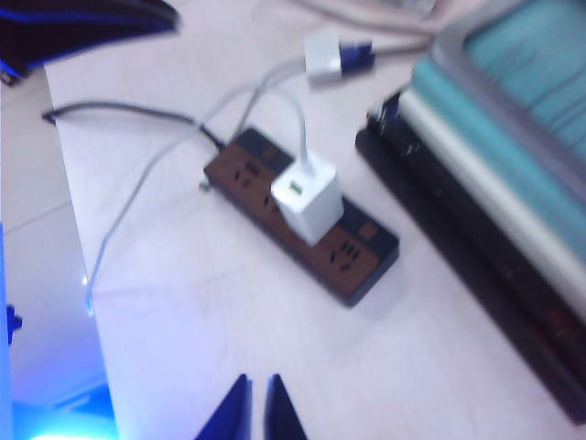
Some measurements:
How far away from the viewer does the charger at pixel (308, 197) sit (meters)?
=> 0.304 m
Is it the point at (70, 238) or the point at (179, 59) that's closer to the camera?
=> the point at (179, 59)
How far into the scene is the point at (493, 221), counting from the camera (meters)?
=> 0.322 m
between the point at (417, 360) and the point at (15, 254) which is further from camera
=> the point at (15, 254)
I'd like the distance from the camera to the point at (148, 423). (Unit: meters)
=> 0.354 m
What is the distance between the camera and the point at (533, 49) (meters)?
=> 0.320 m
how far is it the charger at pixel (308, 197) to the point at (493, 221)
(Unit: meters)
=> 0.146 m
